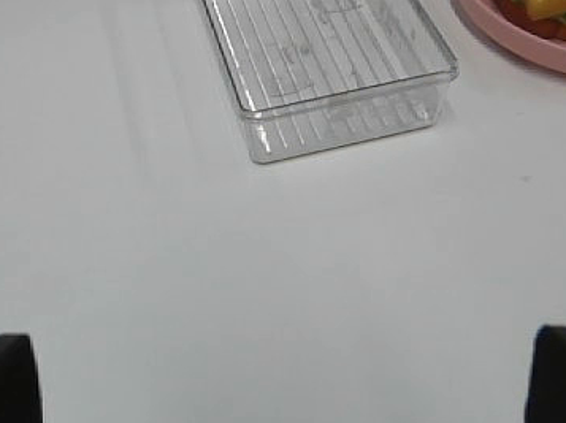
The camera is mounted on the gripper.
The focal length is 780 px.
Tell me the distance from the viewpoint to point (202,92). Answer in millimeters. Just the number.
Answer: 512
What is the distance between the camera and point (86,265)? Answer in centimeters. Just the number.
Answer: 42.9
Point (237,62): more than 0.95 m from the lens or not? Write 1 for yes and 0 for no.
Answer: 0
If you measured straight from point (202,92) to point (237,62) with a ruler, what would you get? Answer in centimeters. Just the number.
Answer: 3.7
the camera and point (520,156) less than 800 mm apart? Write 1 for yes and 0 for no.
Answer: 1
